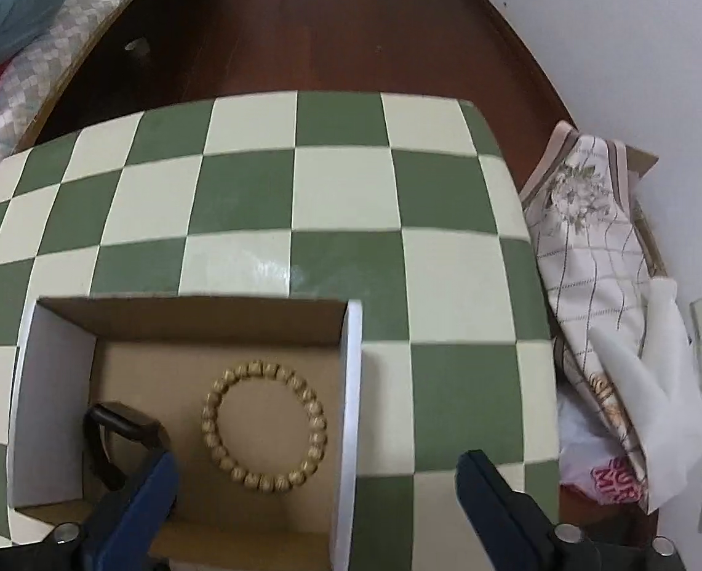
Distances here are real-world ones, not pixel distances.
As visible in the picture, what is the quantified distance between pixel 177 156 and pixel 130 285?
0.121 m

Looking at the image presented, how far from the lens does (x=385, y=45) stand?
3.649ft

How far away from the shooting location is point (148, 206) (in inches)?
10.51

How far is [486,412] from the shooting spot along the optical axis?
0.221 meters

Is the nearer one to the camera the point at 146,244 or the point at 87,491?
the point at 87,491

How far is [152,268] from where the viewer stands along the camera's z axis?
246 mm

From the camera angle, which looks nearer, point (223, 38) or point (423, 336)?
point (423, 336)

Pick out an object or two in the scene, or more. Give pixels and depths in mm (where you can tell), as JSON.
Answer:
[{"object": "wooden bead bracelet", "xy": [263, 428]}, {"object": "checkered counter", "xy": [348, 201], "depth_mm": 274}, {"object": "cardboard box", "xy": [207, 313], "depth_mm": 187}, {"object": "black watch", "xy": [122, 430], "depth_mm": 170}]

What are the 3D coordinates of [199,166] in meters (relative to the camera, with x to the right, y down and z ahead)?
(-0.120, -0.101, 0.283)

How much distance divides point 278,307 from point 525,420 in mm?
174

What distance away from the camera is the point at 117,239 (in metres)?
0.254

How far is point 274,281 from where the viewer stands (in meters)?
0.246

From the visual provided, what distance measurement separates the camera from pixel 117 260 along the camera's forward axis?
24.7 centimetres

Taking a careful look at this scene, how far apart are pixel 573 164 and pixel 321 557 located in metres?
0.645

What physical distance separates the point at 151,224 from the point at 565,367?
606 millimetres

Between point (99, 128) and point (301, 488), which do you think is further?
point (99, 128)

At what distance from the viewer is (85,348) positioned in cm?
20.4

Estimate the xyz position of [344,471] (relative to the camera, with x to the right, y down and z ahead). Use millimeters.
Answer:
(-2, 73, 137)
